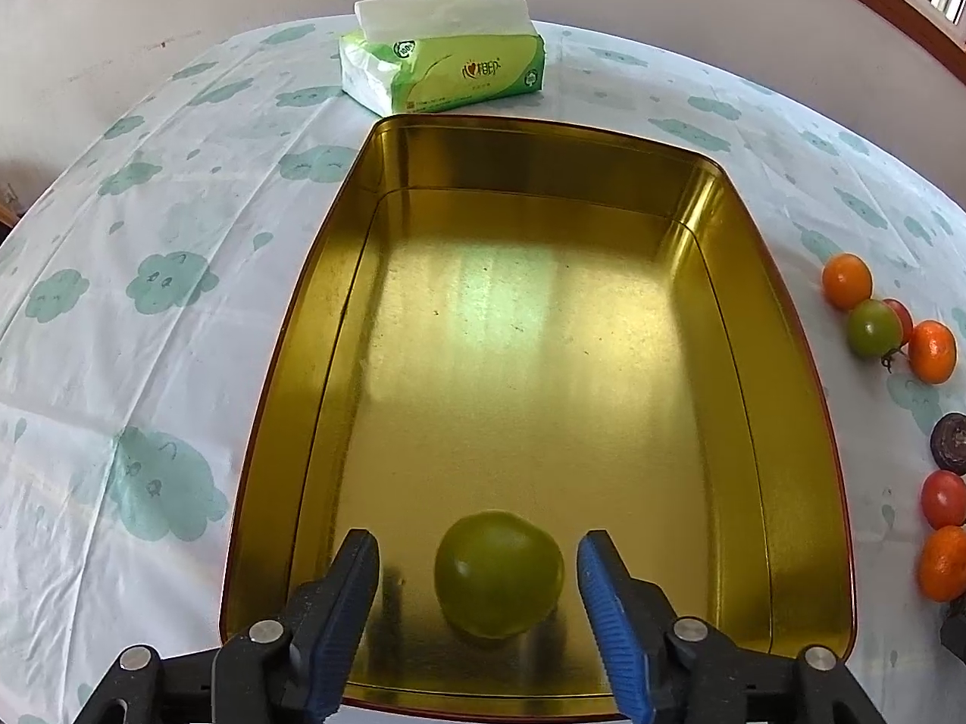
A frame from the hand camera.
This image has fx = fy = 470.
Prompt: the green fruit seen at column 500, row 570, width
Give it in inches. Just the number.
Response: 1.4

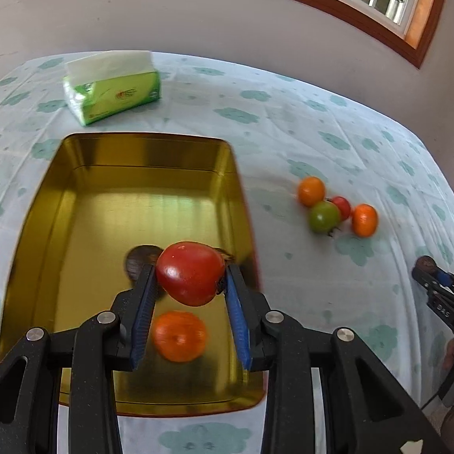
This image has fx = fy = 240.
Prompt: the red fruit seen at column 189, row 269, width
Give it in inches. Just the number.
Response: 1.2

